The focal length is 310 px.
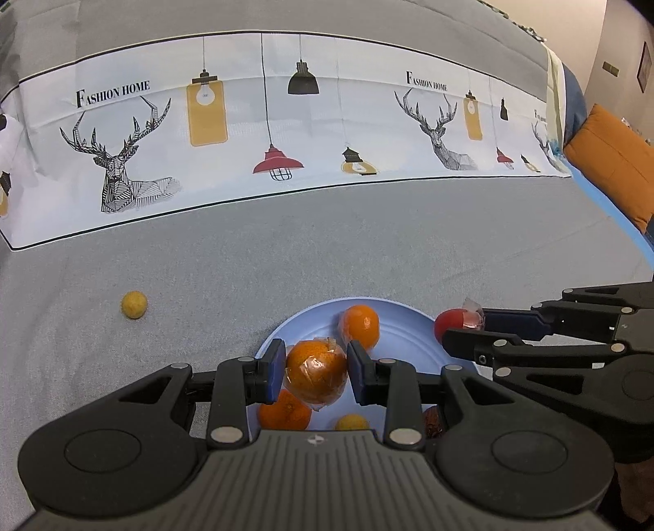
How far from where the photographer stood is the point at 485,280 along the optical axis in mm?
353

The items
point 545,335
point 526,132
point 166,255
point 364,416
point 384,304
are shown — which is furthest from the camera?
point 526,132

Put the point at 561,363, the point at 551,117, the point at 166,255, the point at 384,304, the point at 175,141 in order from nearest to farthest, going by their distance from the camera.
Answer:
the point at 561,363, the point at 384,304, the point at 166,255, the point at 175,141, the point at 551,117

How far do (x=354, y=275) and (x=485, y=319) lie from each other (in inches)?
6.78

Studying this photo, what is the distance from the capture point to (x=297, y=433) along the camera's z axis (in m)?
0.061

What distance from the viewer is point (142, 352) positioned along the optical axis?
0.766 ft

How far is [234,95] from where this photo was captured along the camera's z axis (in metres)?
0.420

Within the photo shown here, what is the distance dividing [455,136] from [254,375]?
2.311 ft

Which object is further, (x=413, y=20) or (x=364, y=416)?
(x=413, y=20)

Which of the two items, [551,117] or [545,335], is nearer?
[545,335]

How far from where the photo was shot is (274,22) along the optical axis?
0.383m

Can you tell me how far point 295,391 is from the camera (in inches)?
5.76

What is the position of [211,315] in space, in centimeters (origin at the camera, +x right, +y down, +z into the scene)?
(-10.2, 4.1, 27.3)

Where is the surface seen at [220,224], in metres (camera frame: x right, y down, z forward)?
(-0.122, -0.060, 0.360)

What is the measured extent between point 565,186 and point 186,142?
103.5 centimetres

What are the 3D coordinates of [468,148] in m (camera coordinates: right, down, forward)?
(0.358, -0.296, 0.623)

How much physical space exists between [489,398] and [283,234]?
314mm

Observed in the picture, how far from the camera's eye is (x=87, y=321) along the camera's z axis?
0.779ft

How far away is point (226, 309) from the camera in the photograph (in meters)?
0.281

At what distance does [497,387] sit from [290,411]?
153 mm

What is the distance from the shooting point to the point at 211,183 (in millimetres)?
412

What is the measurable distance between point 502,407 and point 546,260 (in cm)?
48.2

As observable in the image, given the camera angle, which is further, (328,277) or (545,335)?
(328,277)
